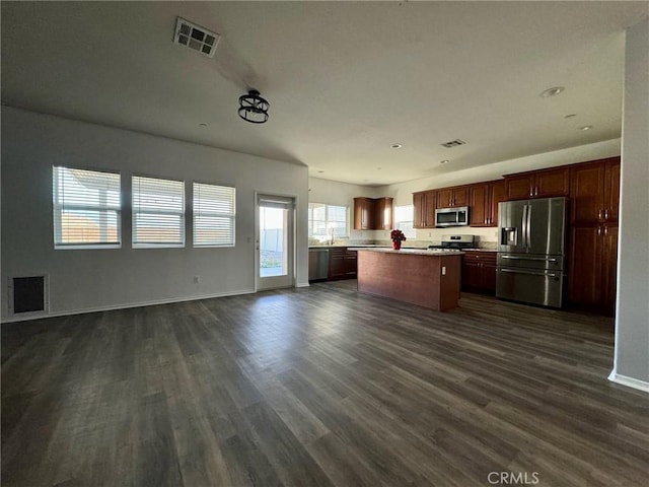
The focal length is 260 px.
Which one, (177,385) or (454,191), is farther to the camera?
(454,191)

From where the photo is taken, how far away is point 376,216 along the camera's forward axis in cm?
841

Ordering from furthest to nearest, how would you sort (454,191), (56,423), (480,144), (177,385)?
(454,191) > (480,144) > (177,385) > (56,423)

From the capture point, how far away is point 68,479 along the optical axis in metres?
1.26

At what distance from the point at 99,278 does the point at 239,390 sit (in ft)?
11.5

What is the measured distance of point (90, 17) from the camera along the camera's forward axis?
1992 millimetres

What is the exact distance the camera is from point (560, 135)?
13.7 ft

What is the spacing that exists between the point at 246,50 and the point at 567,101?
12.2 feet

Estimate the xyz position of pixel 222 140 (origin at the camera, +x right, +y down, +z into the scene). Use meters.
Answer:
(-1.79, -1.81, 4.56)

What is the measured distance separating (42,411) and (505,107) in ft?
17.3

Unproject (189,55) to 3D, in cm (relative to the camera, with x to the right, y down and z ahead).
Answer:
(-124, -173, 238)

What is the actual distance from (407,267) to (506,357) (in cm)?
226

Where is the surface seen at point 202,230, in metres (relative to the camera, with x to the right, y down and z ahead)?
(-2.31, -0.24, 4.91)

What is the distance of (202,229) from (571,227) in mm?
6515

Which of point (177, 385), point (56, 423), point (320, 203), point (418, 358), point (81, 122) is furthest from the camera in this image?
point (320, 203)

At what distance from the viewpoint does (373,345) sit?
9.34 ft

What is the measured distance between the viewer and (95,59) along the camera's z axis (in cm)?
246

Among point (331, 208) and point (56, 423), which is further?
point (331, 208)

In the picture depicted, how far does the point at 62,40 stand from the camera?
7.28 feet

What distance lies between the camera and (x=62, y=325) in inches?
134

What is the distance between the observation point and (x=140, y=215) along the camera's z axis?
435cm

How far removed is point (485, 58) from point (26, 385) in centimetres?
475
